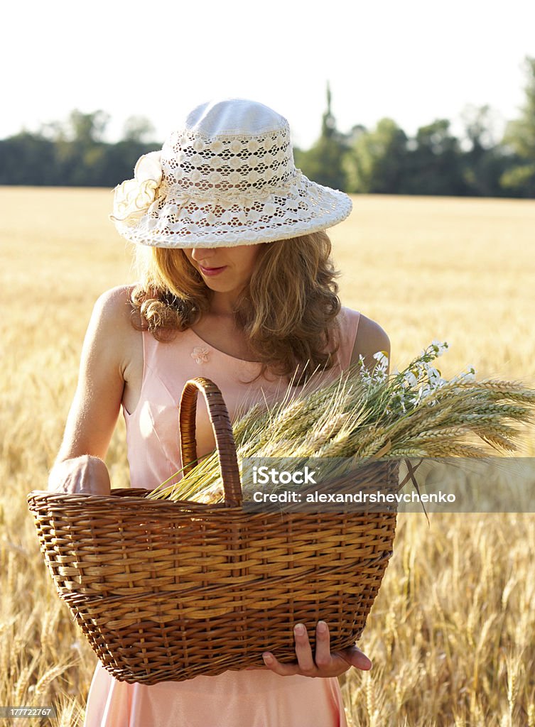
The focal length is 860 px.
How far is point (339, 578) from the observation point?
1.31m

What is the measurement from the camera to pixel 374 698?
1.96 meters

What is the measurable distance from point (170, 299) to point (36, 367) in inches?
127

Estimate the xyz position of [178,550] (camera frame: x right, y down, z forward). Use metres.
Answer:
(-0.13, 0.27, 1.21)

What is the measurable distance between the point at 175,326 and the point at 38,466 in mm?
1997

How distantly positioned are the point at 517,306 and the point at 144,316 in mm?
7952

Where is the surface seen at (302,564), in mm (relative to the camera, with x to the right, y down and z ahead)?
(52, 297, 1268)

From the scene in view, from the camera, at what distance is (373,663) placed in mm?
2322

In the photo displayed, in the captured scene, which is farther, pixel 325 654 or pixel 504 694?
pixel 504 694

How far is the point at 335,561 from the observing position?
1292 mm

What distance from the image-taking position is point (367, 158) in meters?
56.7

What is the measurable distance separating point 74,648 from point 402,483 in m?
1.37

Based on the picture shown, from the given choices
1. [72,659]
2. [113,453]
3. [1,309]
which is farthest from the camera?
[1,309]

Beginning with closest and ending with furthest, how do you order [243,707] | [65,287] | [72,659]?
[243,707] < [72,659] < [65,287]

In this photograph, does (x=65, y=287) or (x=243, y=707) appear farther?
(x=65, y=287)

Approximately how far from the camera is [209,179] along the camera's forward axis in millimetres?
1604

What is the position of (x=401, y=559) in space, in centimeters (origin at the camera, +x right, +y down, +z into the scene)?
(46, 67, 292)

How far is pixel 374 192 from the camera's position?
58219 mm

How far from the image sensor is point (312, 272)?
1.83 metres

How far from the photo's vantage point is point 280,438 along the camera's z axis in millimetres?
1329

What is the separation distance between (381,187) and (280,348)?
57.8 metres

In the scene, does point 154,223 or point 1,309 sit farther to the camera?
point 1,309

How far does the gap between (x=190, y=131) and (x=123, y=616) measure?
87 centimetres
